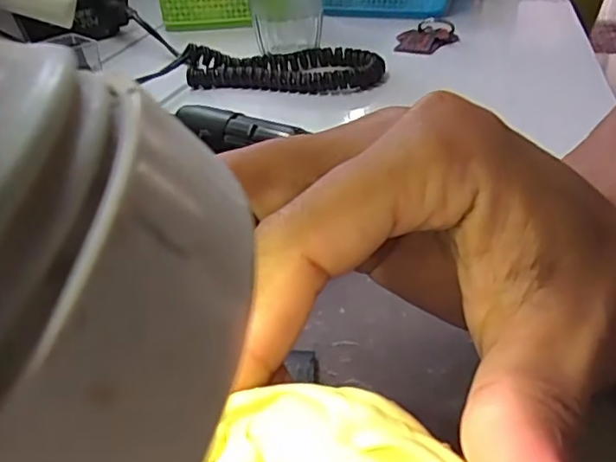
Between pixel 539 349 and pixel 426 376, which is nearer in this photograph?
pixel 539 349

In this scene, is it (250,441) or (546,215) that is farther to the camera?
(546,215)

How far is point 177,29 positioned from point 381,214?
0.521 metres

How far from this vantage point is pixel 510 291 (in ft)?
0.408

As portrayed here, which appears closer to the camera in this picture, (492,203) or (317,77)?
(492,203)

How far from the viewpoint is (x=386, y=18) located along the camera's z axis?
22.95 inches

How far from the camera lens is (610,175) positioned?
20.9cm

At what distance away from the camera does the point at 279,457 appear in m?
0.107

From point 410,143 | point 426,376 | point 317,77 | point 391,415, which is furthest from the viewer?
point 317,77

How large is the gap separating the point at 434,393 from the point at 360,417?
101mm

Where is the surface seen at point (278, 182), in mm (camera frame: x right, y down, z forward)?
(-7, -11, 136)

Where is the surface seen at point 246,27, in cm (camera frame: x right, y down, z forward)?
(-6.1, -19.9, 58.6)

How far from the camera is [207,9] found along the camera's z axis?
1.900 feet

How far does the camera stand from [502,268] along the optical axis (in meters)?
0.127

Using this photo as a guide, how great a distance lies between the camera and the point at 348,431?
3.89 inches

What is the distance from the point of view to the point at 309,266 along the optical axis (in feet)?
0.378

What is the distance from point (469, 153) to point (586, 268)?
0.120ft

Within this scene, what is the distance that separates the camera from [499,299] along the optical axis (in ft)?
0.412

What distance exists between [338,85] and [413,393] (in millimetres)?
280

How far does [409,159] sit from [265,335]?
46 millimetres

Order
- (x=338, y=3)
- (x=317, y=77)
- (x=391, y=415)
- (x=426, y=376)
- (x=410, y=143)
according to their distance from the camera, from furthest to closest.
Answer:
(x=338, y=3), (x=317, y=77), (x=426, y=376), (x=410, y=143), (x=391, y=415)

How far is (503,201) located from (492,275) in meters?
0.016

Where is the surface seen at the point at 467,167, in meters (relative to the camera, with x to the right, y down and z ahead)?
(0.033, -0.013, 0.123)
